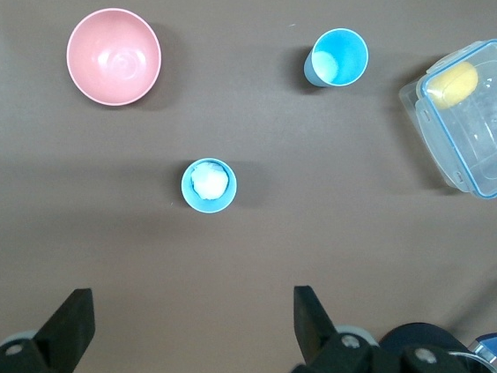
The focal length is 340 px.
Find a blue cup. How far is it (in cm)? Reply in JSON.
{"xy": [337, 60], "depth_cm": 51.7}
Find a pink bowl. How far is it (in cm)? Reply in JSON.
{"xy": [114, 55], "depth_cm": 51.2}
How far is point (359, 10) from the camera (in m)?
0.521
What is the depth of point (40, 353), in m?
0.108
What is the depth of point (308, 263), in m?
0.562
